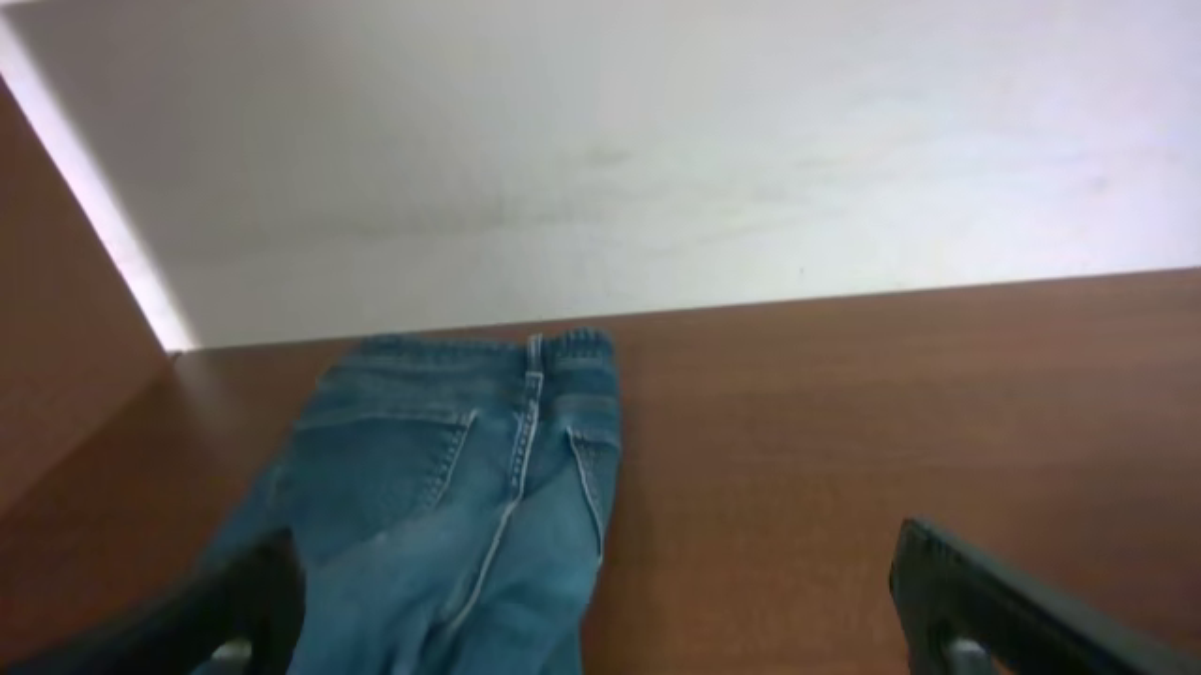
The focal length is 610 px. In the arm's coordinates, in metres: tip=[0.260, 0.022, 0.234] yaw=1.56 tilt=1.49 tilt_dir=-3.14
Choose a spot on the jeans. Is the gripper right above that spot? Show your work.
Jeans: at (451, 490)
Going straight down, the gripper lands: below the image
Error right in the image ≈ -0.119 m
Error up in the image ≈ 0.218 m
Image right, in the arm's axes = (cos(yaw), sin(yaw)) = (cos(1.56), sin(1.56)) = (0.011, 1.000)
Image up, in the arm's axes = (-sin(yaw), cos(yaw)) = (-1.000, 0.011)
Move = error right × image right + error up × image up = -0.119 × (0.011, 1.000) + 0.218 × (-1.000, 0.011) = (-0.219, -0.117) m
New position = tip + move = (0.260, 0.022) + (-0.219, -0.117) = (0.041, -0.095) m
Length of the move = √((-0.219)² + (-0.117)²) = 0.248 m
Lined up (within 0.02 m)? 0.248 ≥ 0.02, so no
